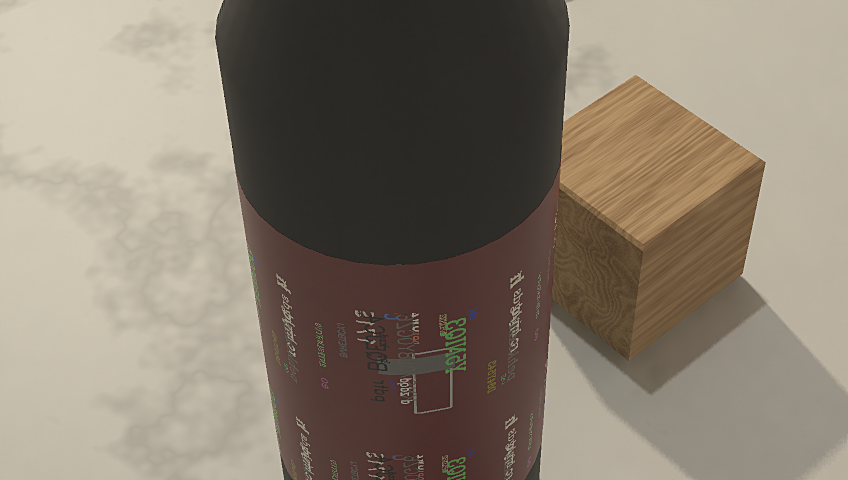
Input: Work out which of point (x=339, y=444) and point (x=263, y=439) is closer to the camera. Reply in plain English.
Output: Point (x=339, y=444) is the nearer one.
Input: How far back from the lens is point (x=81, y=289)? Reply in plain English.
Output: Around 52.3 cm.
Input: Guess how far the block at (x=648, y=215) is from the lens. Reply in plain English.
Output: It's about 46.5 cm away.
